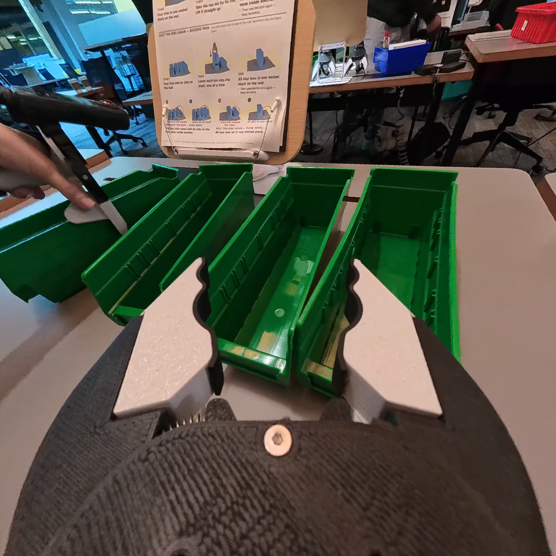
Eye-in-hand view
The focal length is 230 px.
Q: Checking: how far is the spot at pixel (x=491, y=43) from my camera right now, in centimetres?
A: The spot at pixel (x=491, y=43) sits about 117.5cm away.
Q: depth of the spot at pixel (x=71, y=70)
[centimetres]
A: That's 455.3cm.
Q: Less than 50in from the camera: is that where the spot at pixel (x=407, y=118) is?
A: Nope
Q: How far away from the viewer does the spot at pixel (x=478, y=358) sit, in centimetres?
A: The camera is 23.8cm from the spot at pixel (x=478, y=358).
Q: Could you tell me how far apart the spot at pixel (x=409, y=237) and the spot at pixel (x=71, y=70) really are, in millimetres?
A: Roughly 7174mm.
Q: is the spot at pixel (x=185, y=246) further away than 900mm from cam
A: Nope
